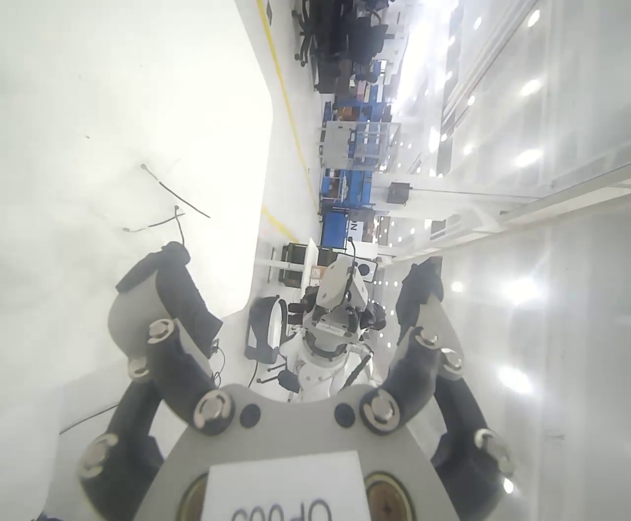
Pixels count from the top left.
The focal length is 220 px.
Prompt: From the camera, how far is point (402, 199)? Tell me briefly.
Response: The camera depth at point (402, 199) is 5.41 m.

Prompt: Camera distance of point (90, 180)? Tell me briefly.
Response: Along the camera's viewing axis, point (90, 180) is 0.21 m out.

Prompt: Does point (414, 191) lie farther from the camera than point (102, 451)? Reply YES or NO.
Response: YES

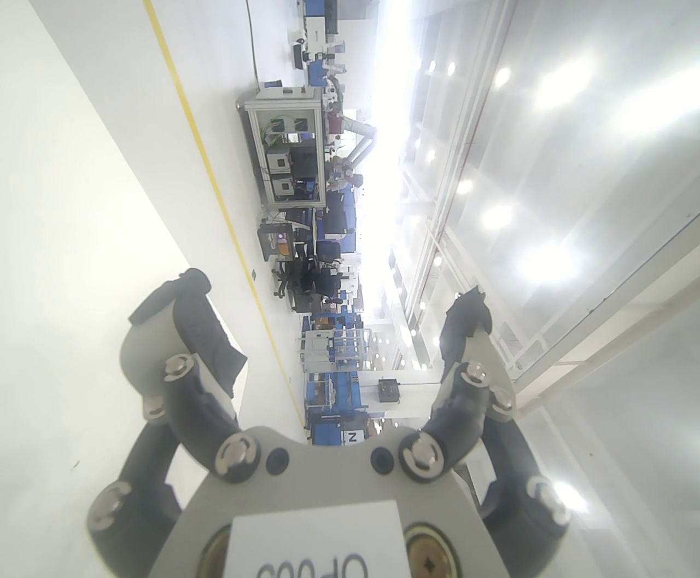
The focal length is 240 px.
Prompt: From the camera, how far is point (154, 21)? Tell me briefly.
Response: The camera depth at point (154, 21) is 1.41 m.

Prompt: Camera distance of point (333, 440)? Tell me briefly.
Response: Along the camera's viewing axis, point (333, 440) is 5.39 m out.

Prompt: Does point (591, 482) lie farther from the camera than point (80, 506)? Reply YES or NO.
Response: YES

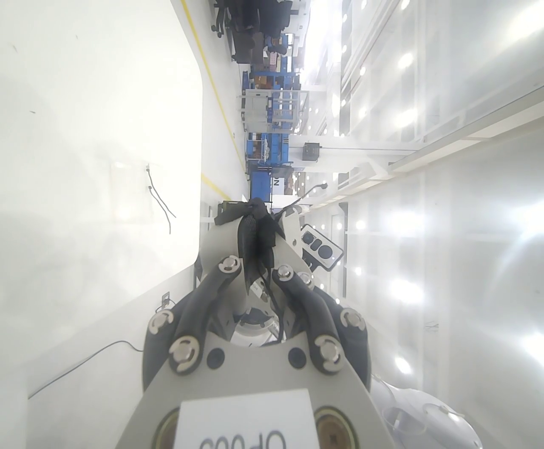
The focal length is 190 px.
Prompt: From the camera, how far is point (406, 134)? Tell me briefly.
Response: The camera depth at point (406, 134) is 4.42 m.

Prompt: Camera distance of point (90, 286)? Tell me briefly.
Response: Along the camera's viewing axis, point (90, 286) is 0.25 m out.

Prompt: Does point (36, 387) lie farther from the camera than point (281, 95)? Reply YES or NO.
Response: NO

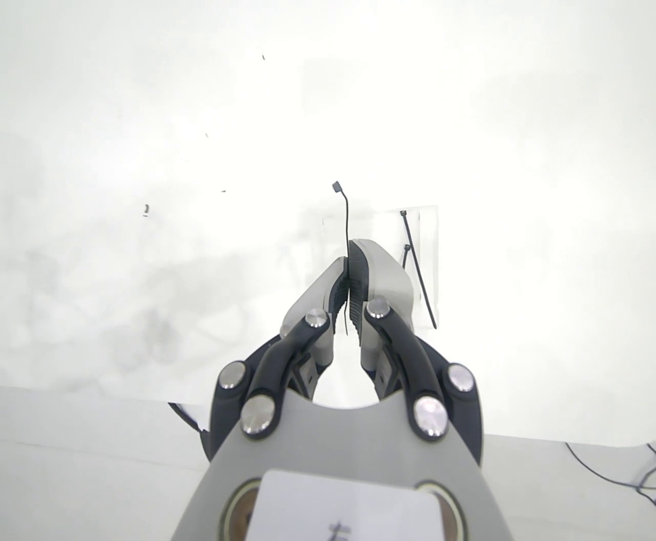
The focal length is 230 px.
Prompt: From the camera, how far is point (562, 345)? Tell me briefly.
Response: The camera depth at point (562, 345) is 0.22 m.

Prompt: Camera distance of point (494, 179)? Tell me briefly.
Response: Along the camera's viewing axis, point (494, 179) is 0.19 m out.

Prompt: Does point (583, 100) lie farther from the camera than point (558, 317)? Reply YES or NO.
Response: NO

